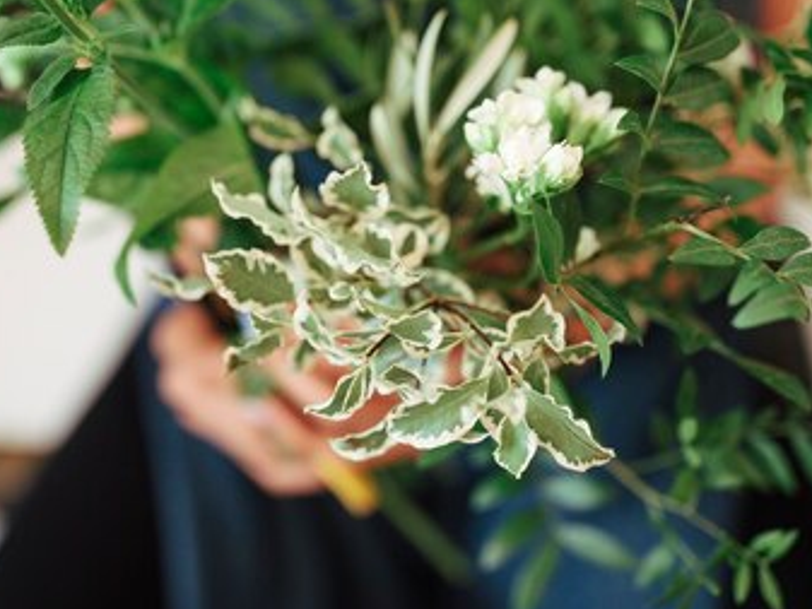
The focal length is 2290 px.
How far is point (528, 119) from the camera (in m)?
0.823
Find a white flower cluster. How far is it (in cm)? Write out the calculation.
Position in the image: (538, 138)
Opposite edges: (473, 179), (610, 95)
Span in pixels = √((610 − 473)² + (179 − 95)²) = 161 px
Physical span ≈ 5.8 cm
Distance from the camera = focal length × physical span / span in pixels = 2290 × 5.8 / 161 = 82.5 cm
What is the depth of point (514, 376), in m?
0.825
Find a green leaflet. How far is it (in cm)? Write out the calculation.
Position in the image: (68, 148)
Opposite edges: (54, 246), (87, 71)
Span in pixels = √((87 − 54)² + (246 − 71)²) = 178 px
Physical span ≈ 6.3 cm
Distance from the camera = focal length × physical span / span in pixels = 2290 × 6.3 / 178 = 81.1 cm
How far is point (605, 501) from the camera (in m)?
1.200
